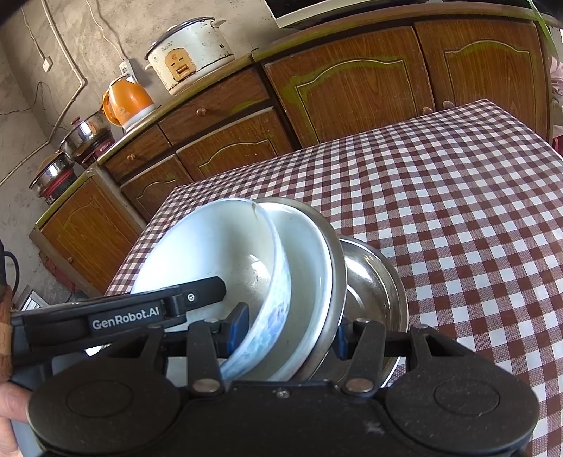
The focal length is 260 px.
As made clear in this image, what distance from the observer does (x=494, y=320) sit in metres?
0.163

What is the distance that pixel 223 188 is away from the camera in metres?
0.558

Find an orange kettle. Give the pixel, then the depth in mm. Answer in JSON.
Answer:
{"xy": [127, 102], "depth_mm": 752}

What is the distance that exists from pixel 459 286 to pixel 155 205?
1015mm

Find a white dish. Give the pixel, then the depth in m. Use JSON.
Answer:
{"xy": [310, 266], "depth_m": 0.130}

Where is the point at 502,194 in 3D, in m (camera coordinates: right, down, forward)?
(0.275, -0.064, 0.238)

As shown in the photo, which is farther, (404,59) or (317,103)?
(317,103)

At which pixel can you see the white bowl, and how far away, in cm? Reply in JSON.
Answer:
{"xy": [210, 253], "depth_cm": 17.7}

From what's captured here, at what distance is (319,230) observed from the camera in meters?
0.133

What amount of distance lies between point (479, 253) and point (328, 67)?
0.481m

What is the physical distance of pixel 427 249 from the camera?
9.78 inches

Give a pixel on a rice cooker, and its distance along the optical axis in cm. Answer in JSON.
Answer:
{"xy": [190, 56], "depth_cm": 60.0}

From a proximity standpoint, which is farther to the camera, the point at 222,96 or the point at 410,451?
the point at 222,96

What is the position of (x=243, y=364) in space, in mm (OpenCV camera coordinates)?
(-16, 48, 97)

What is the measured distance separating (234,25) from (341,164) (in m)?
0.867

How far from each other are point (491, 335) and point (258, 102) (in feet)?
2.131

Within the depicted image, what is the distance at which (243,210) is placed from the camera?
0.155 meters

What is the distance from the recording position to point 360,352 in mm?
71

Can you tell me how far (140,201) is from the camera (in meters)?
0.943

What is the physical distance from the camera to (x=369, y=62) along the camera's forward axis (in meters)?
0.435

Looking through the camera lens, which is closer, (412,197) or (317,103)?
(412,197)
